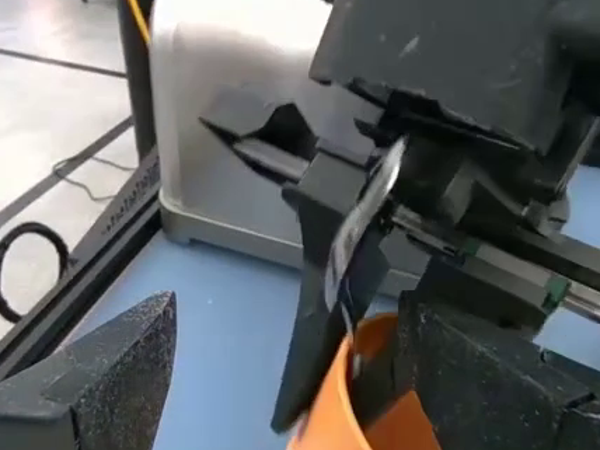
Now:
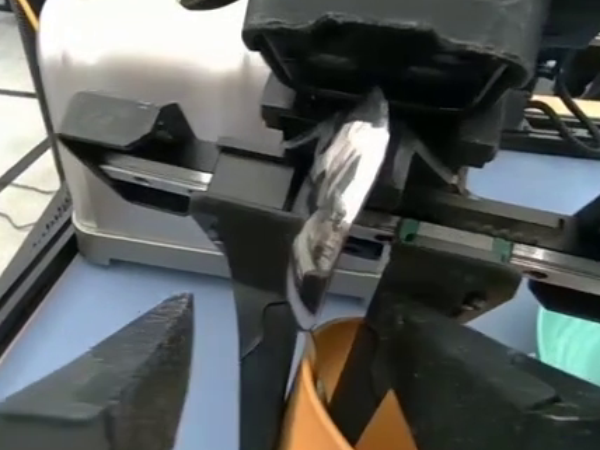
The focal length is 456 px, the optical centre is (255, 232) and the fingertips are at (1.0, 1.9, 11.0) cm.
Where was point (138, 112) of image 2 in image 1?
[259, 108]
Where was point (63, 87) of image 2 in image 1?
[170, 69]
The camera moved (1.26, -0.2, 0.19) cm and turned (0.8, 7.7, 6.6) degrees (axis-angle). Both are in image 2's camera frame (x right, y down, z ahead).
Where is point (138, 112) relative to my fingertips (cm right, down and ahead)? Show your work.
In image 1: (259, 108)
Lens distortion: small
Corrected for the turn = (259, 108) rotated by (-0.8, -7.7, -6.6) degrees = (184, 118)
Disparity in x = 184 - 138 = 46 px
Pixels from centre = 184 - 255 = -71 px
Depth = (focal length * move right - pixels from centre * move ahead) / disparity = (456 * 1.26 - (-71) * 0.19) / 46 = (574.56 - (-13.49)) / 46 = 588.05 / 46 = 12.8 cm
Right of the camera = (x - centre x) * depth / focal length = (138 - 255) * 12.8 / 456 = -3.3 cm
Down from the camera = (y - centre y) * depth / focal length = (112 - 232) * 12.8 / 456 = -3.4 cm
Offset = (right, down, depth) - fingertips = (-3.3, -3.4, 12.8) - (1.0, 1.9, 11.0) = (-4.3, -5.3, 1.8) cm
If I closed now, would that point be between the fingertips? no
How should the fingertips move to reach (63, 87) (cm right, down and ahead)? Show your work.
In image 1: (170, 69)
Lens distortion: small, but the shift is too small to rely on once the turn is undone
Estimated depth ~ 25.5 cm
Right of the camera ~ -10.9 cm
Down from the camera ~ -8.2 cm
Offset = (right, down, depth) - fingertips = (-10.9, -8.2, 25.5) - (1.0, 1.9, 11.0) = (-11.9, -10.1, 14.5) cm
If I closed now, would that point be between the fingertips? no
